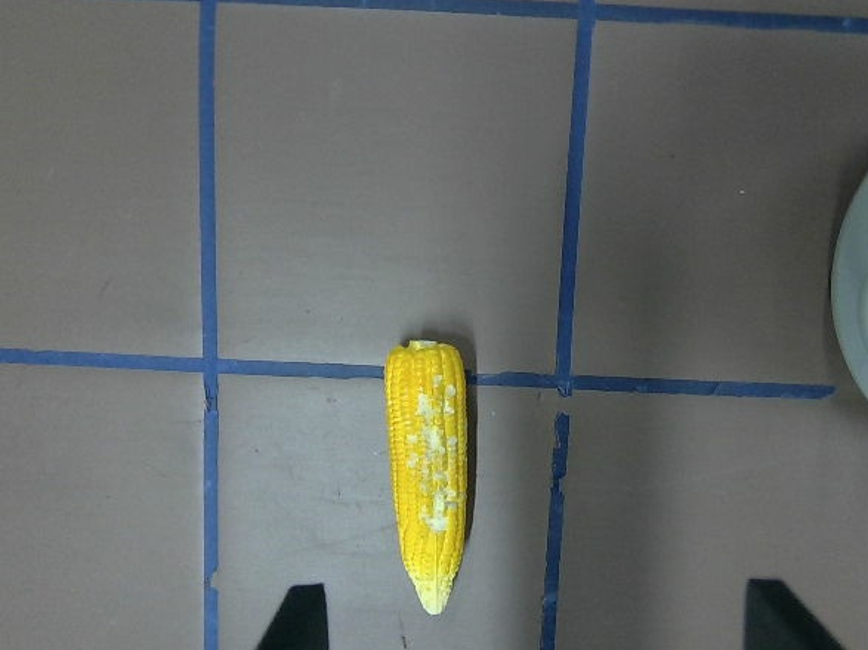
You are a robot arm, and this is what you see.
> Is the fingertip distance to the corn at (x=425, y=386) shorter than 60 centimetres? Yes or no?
Yes.
